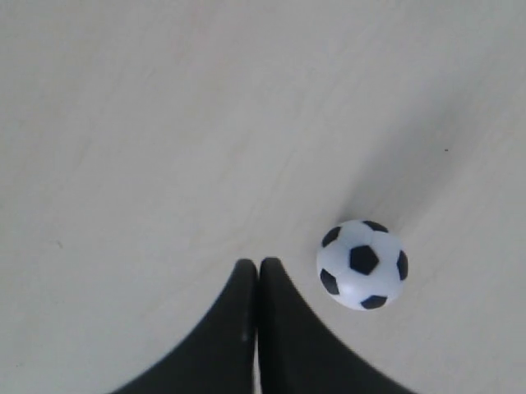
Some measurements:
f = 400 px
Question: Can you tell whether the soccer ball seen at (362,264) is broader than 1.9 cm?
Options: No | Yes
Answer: Yes

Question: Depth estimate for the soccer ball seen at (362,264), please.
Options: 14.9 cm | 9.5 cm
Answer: 14.9 cm

